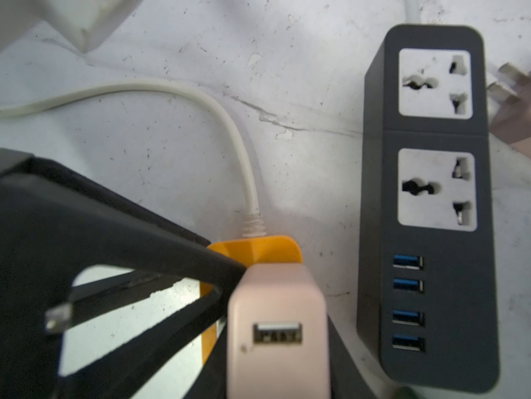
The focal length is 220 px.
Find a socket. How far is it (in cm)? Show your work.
Position in the image: (436, 175)
Opposite edges: (436, 228), (438, 151)
Size in pixels = sqrt((438 - 436)**2 + (228 - 151)**2) = 77 px
True size ~ 3.4 cm
Distance from the camera = focal length * true size / size in pixels = 220 * 3.4 / 77 = 9.7 cm
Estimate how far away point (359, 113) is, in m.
0.143
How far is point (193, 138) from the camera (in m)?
0.148
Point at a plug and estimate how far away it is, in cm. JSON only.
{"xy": [524, 119], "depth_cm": 11.4}
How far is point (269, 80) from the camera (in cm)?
15.0
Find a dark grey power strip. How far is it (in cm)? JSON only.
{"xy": [427, 302], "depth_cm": 9.6}
